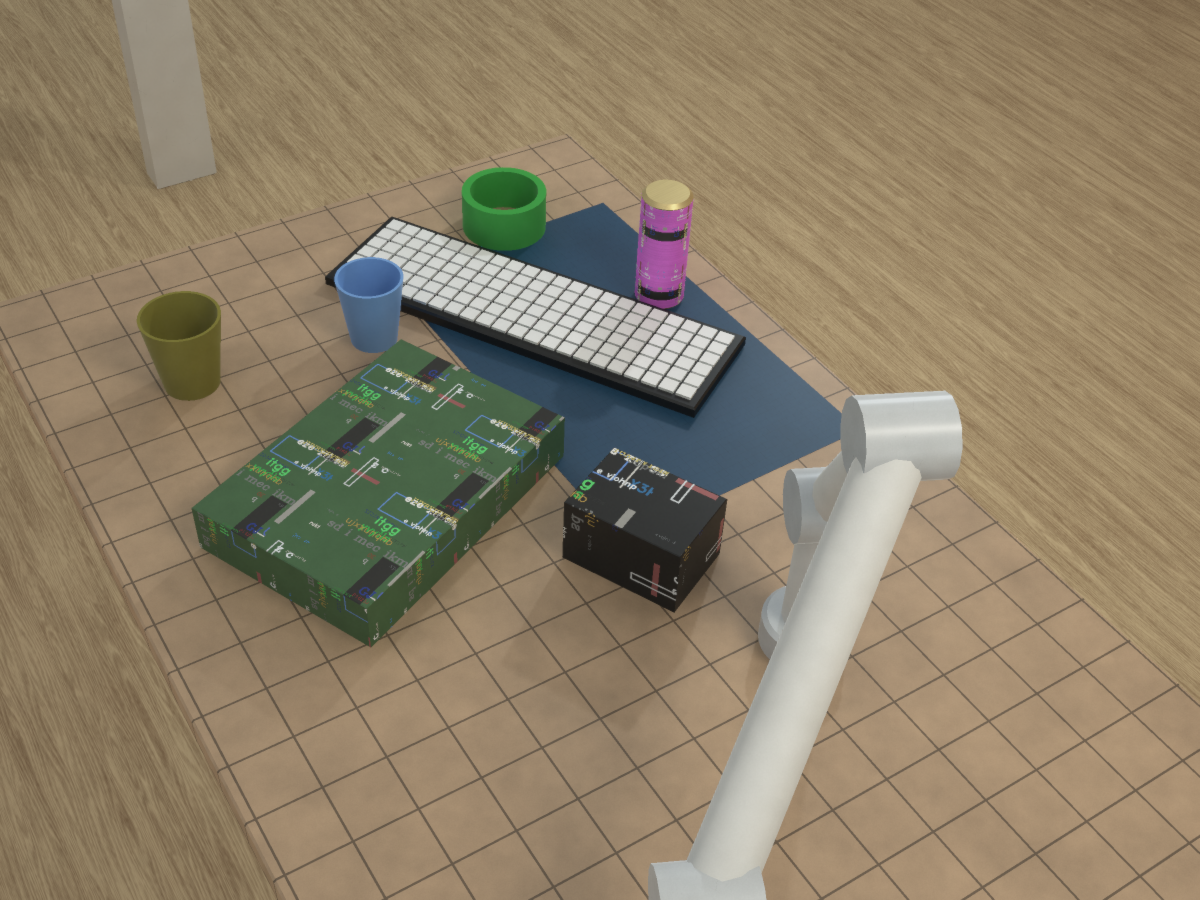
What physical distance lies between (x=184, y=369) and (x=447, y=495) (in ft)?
1.017

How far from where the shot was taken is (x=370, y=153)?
332.7cm

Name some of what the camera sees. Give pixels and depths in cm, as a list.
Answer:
- cup [189,357]: 137.0 cm
- can [663,243]: 148.5 cm

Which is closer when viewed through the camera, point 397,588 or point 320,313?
point 397,588

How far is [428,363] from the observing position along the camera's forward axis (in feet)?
4.563

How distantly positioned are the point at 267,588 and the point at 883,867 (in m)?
0.559

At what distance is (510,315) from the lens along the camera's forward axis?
150.4 centimetres

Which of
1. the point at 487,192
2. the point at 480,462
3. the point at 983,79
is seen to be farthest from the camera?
the point at 983,79

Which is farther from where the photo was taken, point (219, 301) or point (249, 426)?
point (219, 301)

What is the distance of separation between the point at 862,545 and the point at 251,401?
28.68 inches

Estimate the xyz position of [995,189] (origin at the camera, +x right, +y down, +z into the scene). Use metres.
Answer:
(0.907, -0.598, 3.323)

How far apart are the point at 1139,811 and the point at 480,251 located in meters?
0.873

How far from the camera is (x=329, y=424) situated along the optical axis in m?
1.323

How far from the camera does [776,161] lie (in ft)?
11.063

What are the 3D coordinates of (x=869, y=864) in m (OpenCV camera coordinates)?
(0.200, 0.308, 1.076)

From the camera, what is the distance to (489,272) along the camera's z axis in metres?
1.556

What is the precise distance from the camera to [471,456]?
1300 millimetres

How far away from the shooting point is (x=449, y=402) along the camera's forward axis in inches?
53.21
